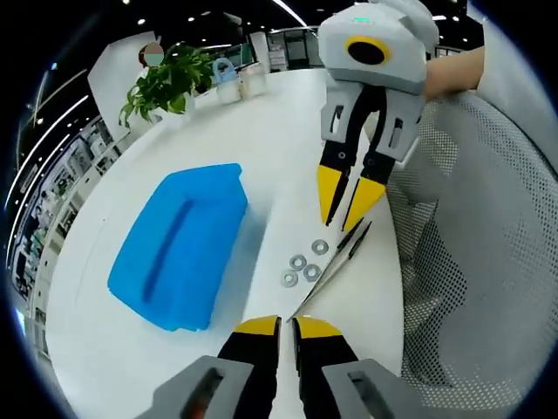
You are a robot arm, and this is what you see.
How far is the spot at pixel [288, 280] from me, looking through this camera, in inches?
6.1 in
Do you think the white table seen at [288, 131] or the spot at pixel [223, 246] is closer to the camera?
the spot at pixel [223, 246]
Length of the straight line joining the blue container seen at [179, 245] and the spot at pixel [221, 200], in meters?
0.079 m
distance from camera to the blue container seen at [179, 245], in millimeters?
193 mm
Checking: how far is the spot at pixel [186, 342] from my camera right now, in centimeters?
12.9 cm
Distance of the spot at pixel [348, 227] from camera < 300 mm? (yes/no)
yes
